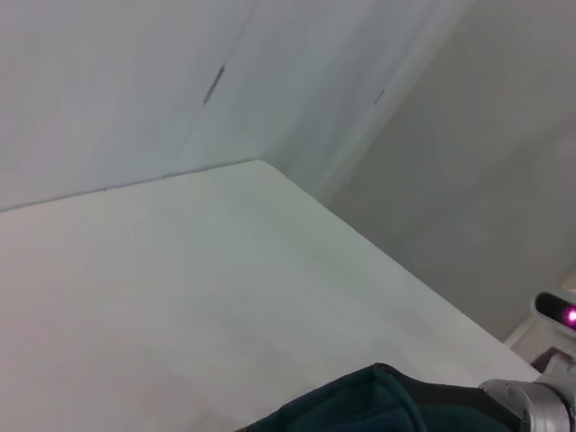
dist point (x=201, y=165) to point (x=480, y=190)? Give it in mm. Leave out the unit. 1030
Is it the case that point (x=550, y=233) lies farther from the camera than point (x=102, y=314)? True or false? True.
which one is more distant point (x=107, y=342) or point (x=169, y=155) point (x=169, y=155)
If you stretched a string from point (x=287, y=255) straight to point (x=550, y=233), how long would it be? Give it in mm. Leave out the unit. 1048
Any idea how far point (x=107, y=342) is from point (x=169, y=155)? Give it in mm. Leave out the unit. 259
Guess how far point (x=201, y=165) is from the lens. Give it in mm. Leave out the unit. 687
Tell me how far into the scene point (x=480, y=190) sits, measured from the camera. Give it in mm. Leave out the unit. 1495
